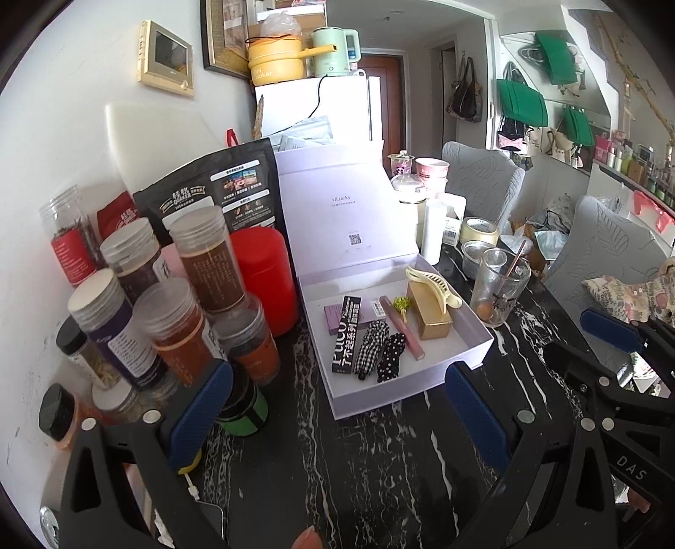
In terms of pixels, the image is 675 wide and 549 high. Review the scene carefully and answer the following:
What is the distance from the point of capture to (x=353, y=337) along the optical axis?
0.349m

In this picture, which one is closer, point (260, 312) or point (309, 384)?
point (260, 312)

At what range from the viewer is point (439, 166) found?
1.790 ft

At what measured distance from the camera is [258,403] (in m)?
0.265

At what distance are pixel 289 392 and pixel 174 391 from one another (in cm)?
15.2

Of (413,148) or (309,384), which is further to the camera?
(413,148)

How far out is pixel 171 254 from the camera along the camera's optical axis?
0.980ft

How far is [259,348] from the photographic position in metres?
0.294

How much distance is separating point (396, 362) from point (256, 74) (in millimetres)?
1100

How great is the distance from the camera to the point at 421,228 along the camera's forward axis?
514 millimetres

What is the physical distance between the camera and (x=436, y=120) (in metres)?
2.561

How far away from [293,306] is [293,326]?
43 mm

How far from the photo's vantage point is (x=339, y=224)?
45.3 cm

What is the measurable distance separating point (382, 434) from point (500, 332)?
258 mm

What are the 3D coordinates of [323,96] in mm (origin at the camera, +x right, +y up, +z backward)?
(-50, 749, -826)

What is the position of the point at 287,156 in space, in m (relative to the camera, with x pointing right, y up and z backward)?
(-0.093, 0.246, -0.446)

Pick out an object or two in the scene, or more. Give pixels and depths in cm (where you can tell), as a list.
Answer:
- red canister [261,278]: 32.4 cm
- black carton [346,333]: 35.4 cm
- lilac gift box [468,344]
- black pouch [219,194]: 35.4 cm
- stick [517,258]: 34.3 cm
- pink tube [400,321]: 38.4 cm

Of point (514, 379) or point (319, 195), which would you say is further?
point (319, 195)
